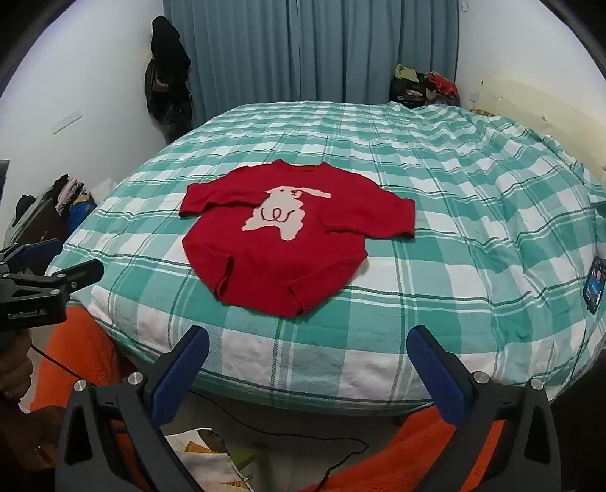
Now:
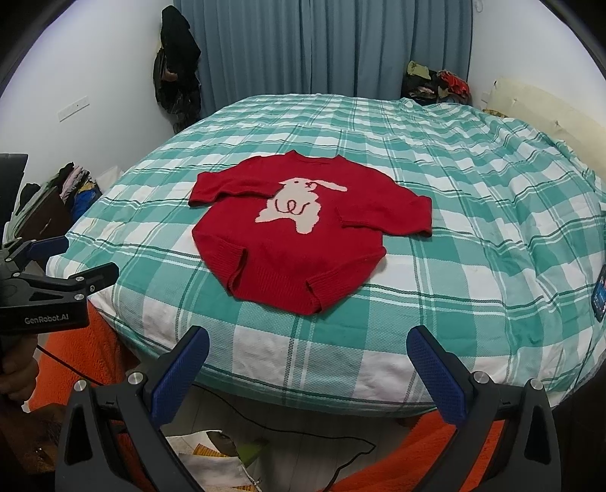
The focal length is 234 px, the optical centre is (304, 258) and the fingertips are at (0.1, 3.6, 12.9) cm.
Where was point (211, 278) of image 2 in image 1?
[200, 285]
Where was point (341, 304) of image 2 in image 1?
[323, 306]
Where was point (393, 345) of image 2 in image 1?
[374, 344]
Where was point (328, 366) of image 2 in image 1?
[312, 366]
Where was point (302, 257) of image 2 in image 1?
[285, 262]
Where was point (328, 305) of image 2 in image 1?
[310, 307]
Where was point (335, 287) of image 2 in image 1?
[317, 290]
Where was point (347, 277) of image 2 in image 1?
[329, 280]
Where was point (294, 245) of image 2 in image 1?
[278, 251]
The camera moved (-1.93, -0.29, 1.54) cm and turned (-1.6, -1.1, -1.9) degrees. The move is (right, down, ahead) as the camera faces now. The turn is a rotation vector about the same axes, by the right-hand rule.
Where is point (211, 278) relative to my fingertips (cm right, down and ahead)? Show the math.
Match in image 1: (200, 285)
Lens distortion: small
Without the rotation = (200, 285) rotated by (1.6, 1.1, 1.9) degrees = (205, 275)
Parallax in x = 205 - 211 = -6 px, too small to triangulate
Depth by eye ≈ 32.7 cm
Right of the camera ≈ -13.8 cm
Down from the camera ≈ 3.0 cm
From the fingertips = (right, down, depth) - fingertips = (-13.8, 3.0, 32.7) - (0.1, 3.6, 12.9) = (-13.9, -0.6, 19.8) cm
Between the fingers? no
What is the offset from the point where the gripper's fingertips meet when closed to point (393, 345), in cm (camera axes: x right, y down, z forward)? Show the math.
Match in image 1: (374, 344)
Lens distortion: too large to triangulate
Depth by eye ≈ 27.1 cm
Right of the camera ≈ 11.5 cm
Down from the camera ≈ 11.2 cm
From the fingertips = (right, down, depth) - fingertips = (11.5, 11.2, 27.1) - (0.1, 3.6, 12.9) = (11.4, 7.6, 14.2) cm
Between the fingers? no
